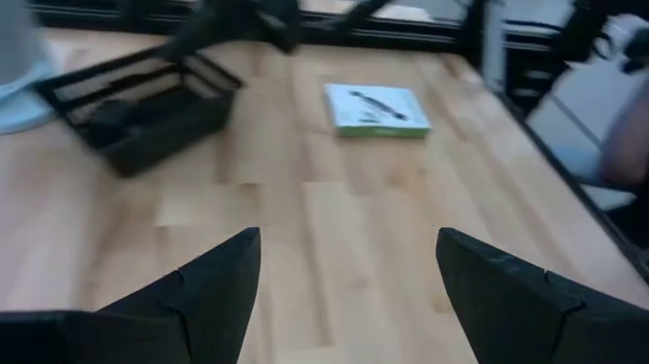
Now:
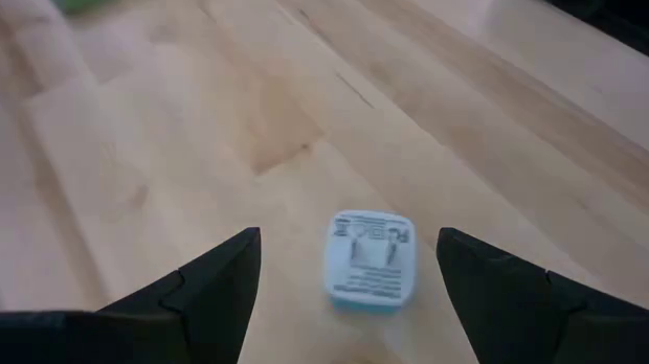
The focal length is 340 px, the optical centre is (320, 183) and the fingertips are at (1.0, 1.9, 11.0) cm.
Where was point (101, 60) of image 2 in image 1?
[353, 178]
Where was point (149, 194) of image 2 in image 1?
[368, 286]
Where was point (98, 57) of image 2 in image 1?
[352, 175]
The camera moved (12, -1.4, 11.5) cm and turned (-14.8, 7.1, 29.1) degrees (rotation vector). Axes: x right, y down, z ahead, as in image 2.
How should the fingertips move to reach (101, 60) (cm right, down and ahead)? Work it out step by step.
Same point in image 1: (353, 178)
Lens distortion: small
Without the rotation = (353, 178) rotated by (14.8, -7.1, -29.1) degrees = (283, 86)
Disparity in x = 283 - 101 = 182 px
Pixels from centre = 283 - 320 = -37 px
Depth = (focal length * move right - pixels from centre * move ahead) / disparity = (340 * 12 - (-37) * 11.5) / 182 = (4080 - (-425.5)) / 182 = 4505.5 / 182 = 24.8 cm
Right of the camera ~ -16.2 cm
Down from the camera ~ -9.1 cm
From the fingertips = (right, down, depth) - fingertips = (-16.2, -9.1, 24.8) - (1.0, 1.9, 11.0) = (-17.2, -11.0, 13.8) cm
Between the fingers? no
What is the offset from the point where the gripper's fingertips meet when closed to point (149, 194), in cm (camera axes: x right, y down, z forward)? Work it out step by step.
Same point in image 1: (368, 286)
Lens distortion: small
Without the rotation = (368, 286) rotated by (14.8, -7.1, -29.1) degrees = (347, 174)
Disparity in x = 347 - 149 = 198 px
Pixels from centre = 347 - 320 = 27 px
Depth = (focal length * move right - pixels from centre * move ahead) / disparity = (340 * 12 - 27 * 11.5) / 198 = (4080 - 310.5) / 198 = 3769.5 / 198 = 19.0 cm
Right of the camera = (x - centre x) * depth / focal length = (149 - 320) * 19.0 / 340 = -9.6 cm
Down from the camera = (y - centre y) * depth / focal length = (194 - 183) * 19.0 / 340 = 0.6 cm
From the fingertips = (right, down, depth) - fingertips = (-9.6, 0.6, 19.0) - (1.0, 1.9, 11.0) = (-10.6, -1.3, 8.0) cm
Between the fingers? no
